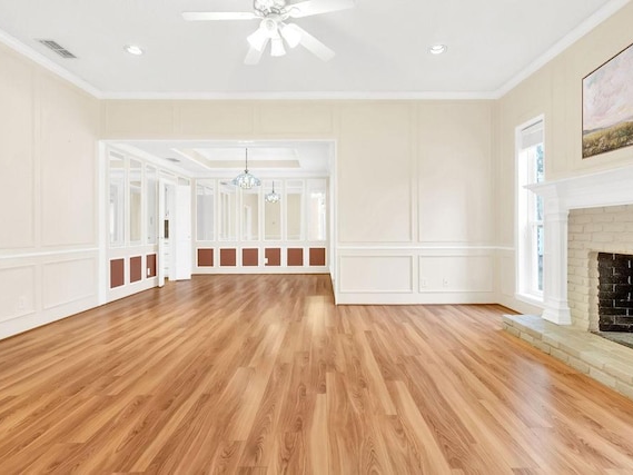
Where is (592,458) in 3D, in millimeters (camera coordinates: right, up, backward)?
(1312, -1052, -1606)

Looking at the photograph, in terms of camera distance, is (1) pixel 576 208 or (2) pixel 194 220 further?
(2) pixel 194 220

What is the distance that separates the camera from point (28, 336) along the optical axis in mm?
3726

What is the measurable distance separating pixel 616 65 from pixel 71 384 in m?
5.10

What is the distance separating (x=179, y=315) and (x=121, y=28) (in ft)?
10.9

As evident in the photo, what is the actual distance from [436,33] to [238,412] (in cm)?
385

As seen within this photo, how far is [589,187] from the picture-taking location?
10.1 ft

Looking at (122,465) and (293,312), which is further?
(293,312)

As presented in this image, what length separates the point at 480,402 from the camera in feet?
7.11

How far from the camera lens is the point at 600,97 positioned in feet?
10.3

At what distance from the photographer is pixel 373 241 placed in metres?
5.08

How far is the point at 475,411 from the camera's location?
2.06m

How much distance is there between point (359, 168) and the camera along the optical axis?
5.07 meters

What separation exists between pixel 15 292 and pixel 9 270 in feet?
0.81

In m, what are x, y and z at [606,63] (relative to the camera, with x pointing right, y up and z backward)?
(2.64, 1.58, -3.06)

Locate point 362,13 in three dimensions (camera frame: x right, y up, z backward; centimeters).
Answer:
(43, 209, -321)

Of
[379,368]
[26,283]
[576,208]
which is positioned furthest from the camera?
[26,283]

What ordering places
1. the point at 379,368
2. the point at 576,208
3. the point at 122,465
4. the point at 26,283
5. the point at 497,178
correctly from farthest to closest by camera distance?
the point at 497,178, the point at 26,283, the point at 576,208, the point at 379,368, the point at 122,465

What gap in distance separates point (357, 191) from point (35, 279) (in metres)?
4.12

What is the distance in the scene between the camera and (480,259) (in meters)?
5.03

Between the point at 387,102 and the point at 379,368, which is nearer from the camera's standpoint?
the point at 379,368

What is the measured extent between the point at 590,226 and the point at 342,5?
2950 mm

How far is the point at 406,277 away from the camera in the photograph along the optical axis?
16.7ft
